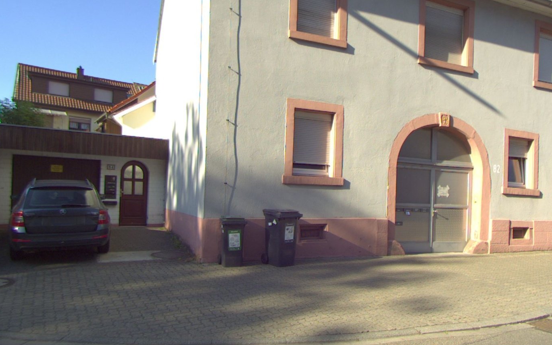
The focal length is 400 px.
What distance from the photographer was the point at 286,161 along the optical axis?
849 cm

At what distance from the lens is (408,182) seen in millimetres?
10087

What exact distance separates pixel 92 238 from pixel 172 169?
3.41 meters

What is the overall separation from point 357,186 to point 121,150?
7.59 m

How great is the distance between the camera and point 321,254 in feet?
27.5

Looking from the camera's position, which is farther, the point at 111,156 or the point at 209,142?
the point at 111,156

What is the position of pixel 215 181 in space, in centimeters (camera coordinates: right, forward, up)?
(-119, 791, -17)

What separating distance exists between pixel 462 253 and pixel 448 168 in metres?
2.45

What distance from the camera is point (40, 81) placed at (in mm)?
31289

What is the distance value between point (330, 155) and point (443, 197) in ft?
13.0

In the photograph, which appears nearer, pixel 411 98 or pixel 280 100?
pixel 280 100

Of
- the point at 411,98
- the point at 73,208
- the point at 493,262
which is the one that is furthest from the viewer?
the point at 411,98

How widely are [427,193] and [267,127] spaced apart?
15.7ft

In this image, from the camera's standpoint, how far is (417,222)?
33.3ft

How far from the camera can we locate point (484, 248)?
10132 mm

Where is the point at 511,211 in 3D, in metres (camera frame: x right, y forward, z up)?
(6.60, 10.87, -1.05)

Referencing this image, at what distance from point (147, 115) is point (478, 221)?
1269 centimetres

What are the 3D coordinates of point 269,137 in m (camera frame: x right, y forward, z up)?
(-0.13, 8.35, 0.69)

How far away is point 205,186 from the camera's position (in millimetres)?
7843

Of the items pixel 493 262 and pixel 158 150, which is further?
pixel 158 150

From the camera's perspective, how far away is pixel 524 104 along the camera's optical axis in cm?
1117

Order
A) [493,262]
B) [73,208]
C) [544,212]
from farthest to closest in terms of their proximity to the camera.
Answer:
[544,212], [493,262], [73,208]

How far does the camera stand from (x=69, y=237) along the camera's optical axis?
24.1ft
